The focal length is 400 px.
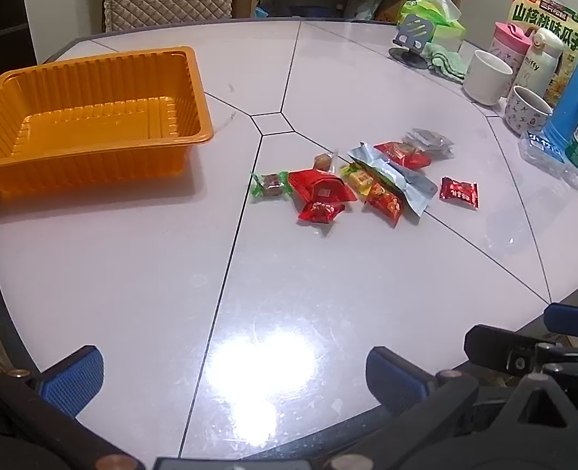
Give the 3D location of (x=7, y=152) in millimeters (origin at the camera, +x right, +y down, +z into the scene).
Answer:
(-341, -107, 400)

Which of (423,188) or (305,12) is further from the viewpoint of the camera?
(305,12)

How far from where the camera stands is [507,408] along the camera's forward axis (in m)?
0.07

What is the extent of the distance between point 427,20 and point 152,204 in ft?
2.13

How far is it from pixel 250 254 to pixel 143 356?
0.457ft

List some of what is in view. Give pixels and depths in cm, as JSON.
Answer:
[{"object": "glossy white counter", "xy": [136, 289], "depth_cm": 33.5}]

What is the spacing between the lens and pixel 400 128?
1.878 feet

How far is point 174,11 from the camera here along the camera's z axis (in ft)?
3.83

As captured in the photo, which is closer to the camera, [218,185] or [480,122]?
[218,185]

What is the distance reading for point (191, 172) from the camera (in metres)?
0.44

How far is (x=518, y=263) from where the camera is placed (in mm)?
443

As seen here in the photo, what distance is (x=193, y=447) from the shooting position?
262 mm

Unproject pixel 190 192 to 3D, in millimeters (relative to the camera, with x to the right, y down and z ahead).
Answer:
(-104, -46, 419)

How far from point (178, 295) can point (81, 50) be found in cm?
54.1

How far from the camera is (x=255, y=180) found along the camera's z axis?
1.398 ft

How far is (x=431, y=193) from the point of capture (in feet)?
1.51

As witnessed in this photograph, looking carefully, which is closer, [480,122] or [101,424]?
[101,424]

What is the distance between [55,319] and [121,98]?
33.0 centimetres
